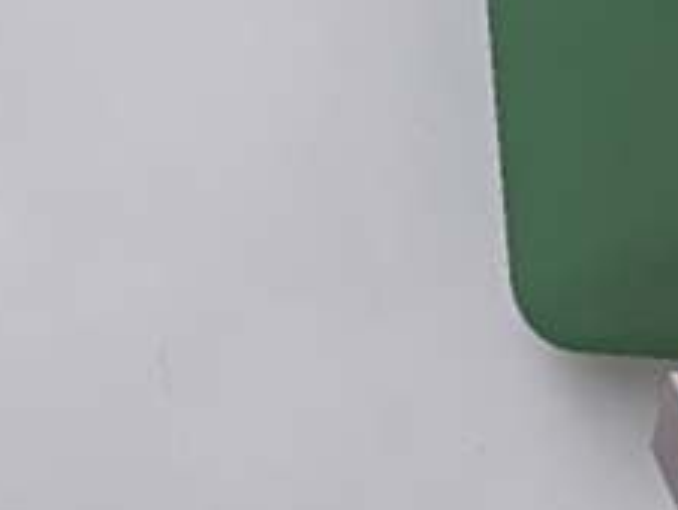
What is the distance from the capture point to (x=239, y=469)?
182mm

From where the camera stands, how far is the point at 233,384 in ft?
0.607

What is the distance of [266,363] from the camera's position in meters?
0.188

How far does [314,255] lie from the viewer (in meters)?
0.196
